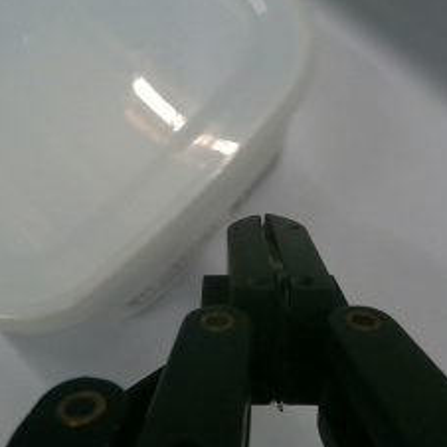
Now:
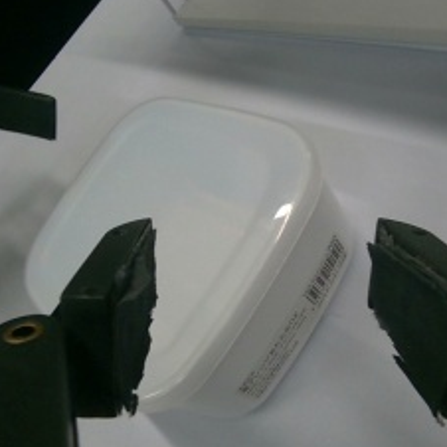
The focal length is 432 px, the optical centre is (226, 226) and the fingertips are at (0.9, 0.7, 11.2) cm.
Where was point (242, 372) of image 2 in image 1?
[136, 289]
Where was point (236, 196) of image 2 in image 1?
[174, 72]
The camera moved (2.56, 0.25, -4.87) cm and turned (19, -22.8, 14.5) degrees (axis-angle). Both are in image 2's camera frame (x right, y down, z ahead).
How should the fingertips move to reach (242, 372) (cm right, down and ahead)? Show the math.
Same point in image 1: (136, 289)
Lens distortion: small
Without the rotation = (136, 289) rotated by (-19, 22.8, -14.5) degrees = (351, 451)
Disparity in x = 351 − 242 = 109 px
Pixels from centre = 351 − 226 = 125 px
Depth = (focal length × move right − pixels from centre × move ahead) ÷ disparity = (432 × 2.56 − 125 × (-4.87)) ÷ 109 = (1105.92 − (-608.75)) ÷ 109 = 1714.67 ÷ 109 = 15.7 cm
Right of the camera = (x − centre x) × depth ÷ focal length = (242 − 226) × 15.7 ÷ 432 = 0.6 cm
Down from the camera = (y − centre y) × depth ÷ focal length = (372 − 226) × 15.7 ÷ 432 = 5.3 cm
From the fingertips = (right, down, depth) − fingertips = (0.6, 5.3, 15.7) − (0.9, 0.7, 11.2) = (-0.3, 4.6, 4.5) cm
If I closed now, would that point be between the fingertips? no
